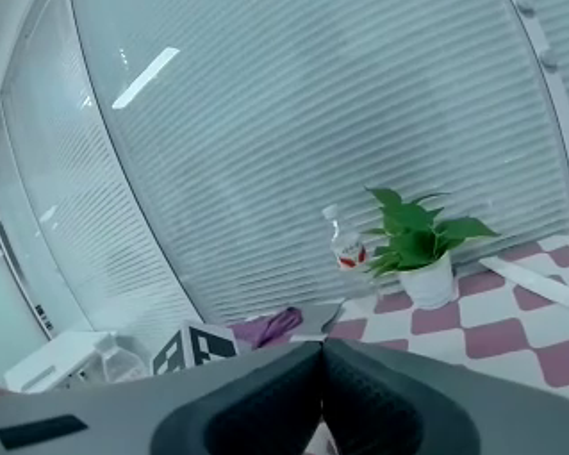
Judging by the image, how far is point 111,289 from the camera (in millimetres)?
1161

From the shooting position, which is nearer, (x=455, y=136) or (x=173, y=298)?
(x=455, y=136)

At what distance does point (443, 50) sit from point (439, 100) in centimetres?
9.9

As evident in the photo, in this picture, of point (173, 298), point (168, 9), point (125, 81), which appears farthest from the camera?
point (173, 298)

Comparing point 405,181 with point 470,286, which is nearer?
point 470,286

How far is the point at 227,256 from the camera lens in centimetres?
78.9

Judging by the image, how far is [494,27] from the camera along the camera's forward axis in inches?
12.82

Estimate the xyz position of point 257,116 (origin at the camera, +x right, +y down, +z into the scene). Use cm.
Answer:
(-6.7, -25.5, 59.4)

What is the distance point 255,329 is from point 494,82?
0.753 m

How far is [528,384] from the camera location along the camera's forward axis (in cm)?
20.8

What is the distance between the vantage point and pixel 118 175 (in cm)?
85.4

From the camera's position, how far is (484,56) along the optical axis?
35.6cm

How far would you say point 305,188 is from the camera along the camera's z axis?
61.1 cm

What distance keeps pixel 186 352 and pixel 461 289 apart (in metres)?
0.459

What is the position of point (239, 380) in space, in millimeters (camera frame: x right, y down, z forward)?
(-14, 44, 73)

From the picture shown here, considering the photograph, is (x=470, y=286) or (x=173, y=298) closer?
(x=470, y=286)

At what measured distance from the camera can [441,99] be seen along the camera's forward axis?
42.2 centimetres

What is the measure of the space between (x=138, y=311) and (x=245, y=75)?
105.1cm

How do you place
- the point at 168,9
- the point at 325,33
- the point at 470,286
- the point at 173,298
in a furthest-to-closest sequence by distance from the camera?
the point at 173,298 → the point at 168,9 → the point at 325,33 → the point at 470,286

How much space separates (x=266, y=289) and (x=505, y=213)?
24.98 inches

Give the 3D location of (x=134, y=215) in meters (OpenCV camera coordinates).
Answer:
(-0.513, -0.037, 0.882)

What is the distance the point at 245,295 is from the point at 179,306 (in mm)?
308

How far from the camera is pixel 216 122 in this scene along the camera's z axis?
2.115 ft
